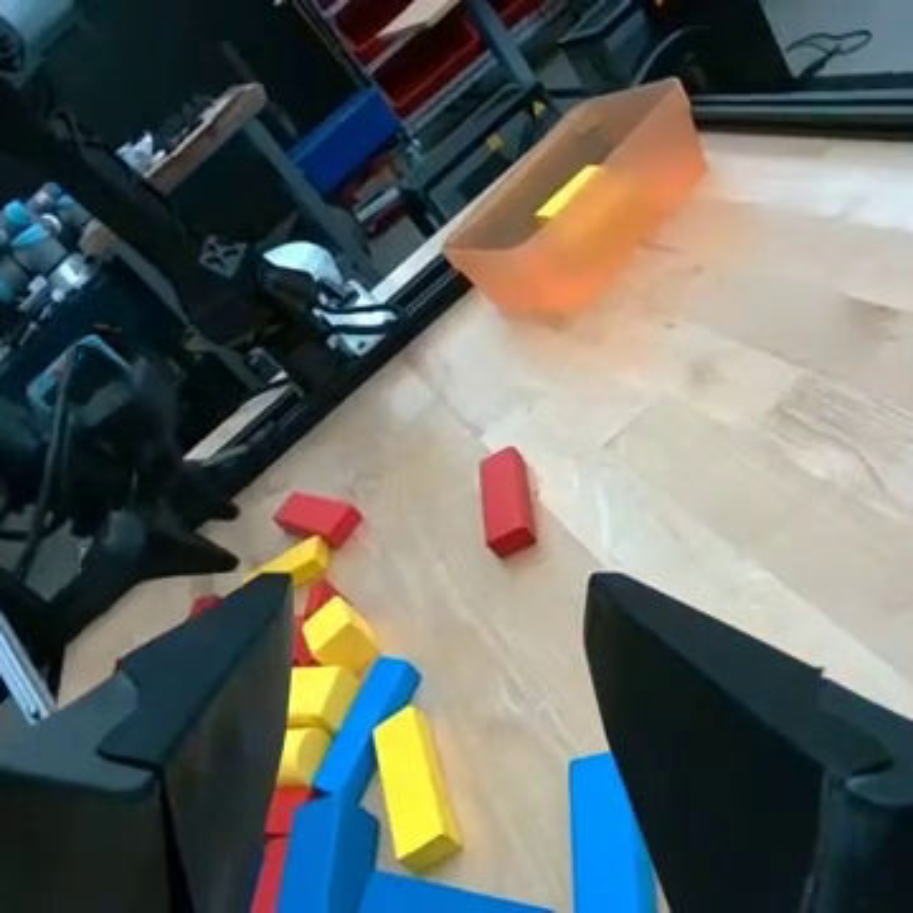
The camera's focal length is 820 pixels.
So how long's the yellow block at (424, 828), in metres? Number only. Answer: 0.074
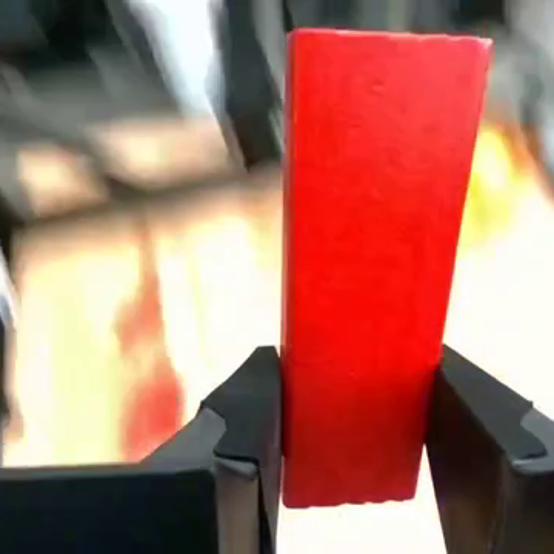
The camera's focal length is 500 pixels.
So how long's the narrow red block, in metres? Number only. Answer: 0.085
